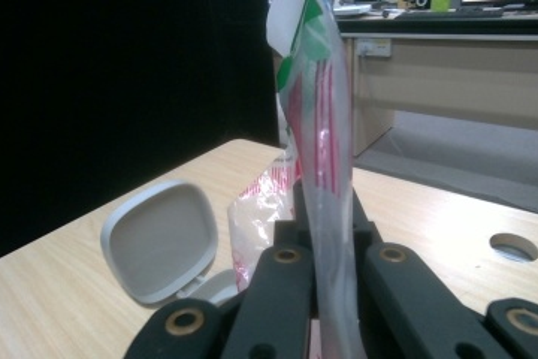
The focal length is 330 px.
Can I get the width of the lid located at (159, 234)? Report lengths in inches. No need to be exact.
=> approximately 3 inches
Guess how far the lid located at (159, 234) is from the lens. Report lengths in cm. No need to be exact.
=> approximately 21 centimetres
